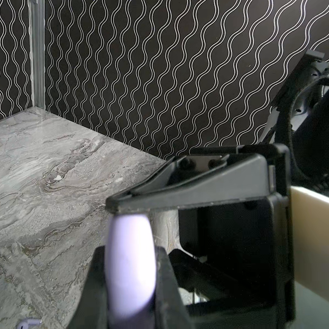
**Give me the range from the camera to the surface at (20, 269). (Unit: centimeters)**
Around 30.0 cm.

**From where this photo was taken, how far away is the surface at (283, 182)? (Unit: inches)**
It's 4.6 in away.

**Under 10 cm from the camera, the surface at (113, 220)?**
yep

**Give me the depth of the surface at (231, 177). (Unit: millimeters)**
The camera is 98 mm from the surface at (231, 177).

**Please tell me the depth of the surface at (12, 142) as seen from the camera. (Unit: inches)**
19.7 in from the camera.

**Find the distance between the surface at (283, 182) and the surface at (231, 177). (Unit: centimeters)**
My estimate is 3.8 cm.

